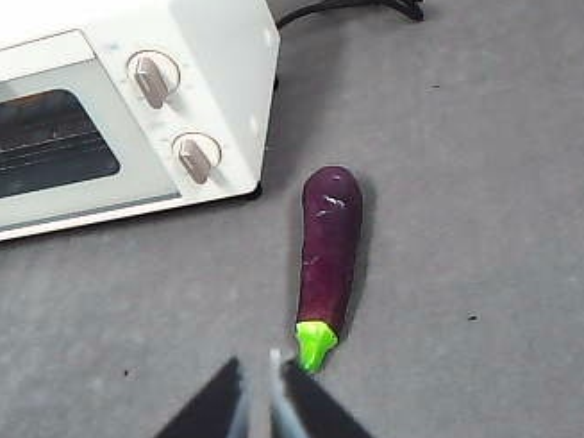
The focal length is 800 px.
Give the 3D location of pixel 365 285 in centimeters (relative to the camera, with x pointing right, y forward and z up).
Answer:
(5.1, 56.2, -4.6)

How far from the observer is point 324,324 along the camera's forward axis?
1.704 feet

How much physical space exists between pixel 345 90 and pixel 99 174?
0.769 ft

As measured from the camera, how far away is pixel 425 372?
1.638 ft

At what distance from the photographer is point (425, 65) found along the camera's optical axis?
0.71 m

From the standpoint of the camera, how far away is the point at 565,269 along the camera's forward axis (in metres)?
0.52

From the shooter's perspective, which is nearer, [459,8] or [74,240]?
[74,240]

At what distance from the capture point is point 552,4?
70.9cm

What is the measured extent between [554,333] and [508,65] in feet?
0.89

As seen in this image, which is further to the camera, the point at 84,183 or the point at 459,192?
the point at 84,183

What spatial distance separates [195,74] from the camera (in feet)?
1.79

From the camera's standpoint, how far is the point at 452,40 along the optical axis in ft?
2.37

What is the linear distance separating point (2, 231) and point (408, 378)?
377 millimetres

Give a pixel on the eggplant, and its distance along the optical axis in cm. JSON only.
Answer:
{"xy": [325, 251], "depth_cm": 54.8}

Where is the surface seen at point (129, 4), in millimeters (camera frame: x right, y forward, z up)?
(-104, 511, 137)

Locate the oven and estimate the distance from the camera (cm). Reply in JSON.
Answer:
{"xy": [40, 27], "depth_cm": 53.2}

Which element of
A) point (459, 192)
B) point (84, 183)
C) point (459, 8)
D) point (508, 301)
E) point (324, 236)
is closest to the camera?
point (508, 301)

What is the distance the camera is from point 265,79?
682 millimetres

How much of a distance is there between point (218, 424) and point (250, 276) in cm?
50.2

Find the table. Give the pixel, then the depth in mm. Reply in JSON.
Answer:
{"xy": [575, 152], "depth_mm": 584}
